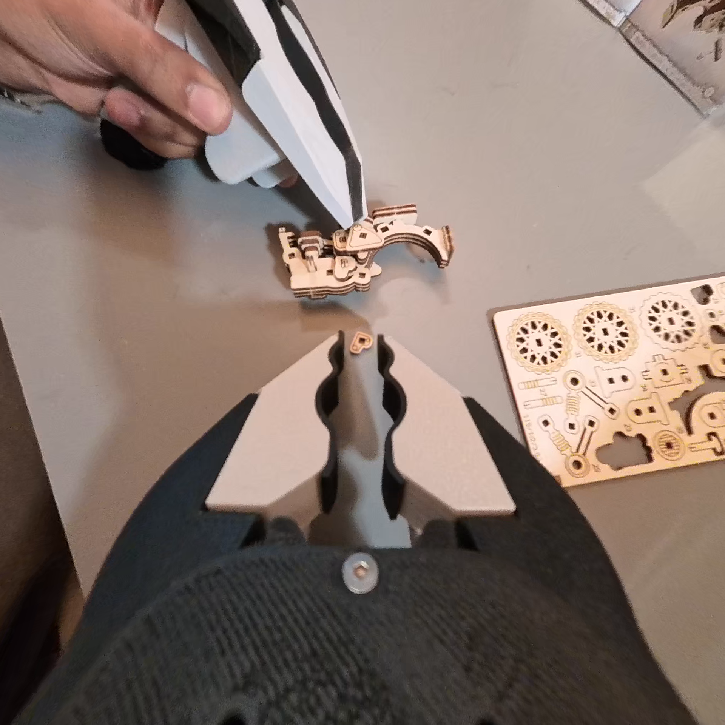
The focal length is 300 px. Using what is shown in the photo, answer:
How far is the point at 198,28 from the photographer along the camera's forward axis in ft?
0.392

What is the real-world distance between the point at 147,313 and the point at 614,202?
27.9 cm

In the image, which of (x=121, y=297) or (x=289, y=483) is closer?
(x=289, y=483)

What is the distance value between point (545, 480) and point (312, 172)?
139 mm

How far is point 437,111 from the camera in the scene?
20.0cm

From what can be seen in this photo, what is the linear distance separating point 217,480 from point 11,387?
0.179 m

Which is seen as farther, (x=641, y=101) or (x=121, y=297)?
(x=641, y=101)

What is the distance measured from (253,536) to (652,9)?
368mm

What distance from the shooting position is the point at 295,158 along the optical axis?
5.01 inches

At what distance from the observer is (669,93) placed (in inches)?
7.97

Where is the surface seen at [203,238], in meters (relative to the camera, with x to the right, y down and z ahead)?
(-0.093, -0.073, 0.178)

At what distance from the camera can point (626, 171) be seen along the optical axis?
0.618 ft

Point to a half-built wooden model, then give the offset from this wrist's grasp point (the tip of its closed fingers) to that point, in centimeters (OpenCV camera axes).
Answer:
(364,255), offset (0.1, -3.8, -0.4)

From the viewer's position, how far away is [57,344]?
163 mm

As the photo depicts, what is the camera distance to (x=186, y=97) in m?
0.125

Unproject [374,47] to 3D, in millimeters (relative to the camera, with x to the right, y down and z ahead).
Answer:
(8, -221, 213)

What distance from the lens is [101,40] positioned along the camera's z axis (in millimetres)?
122

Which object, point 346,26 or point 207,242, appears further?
point 346,26
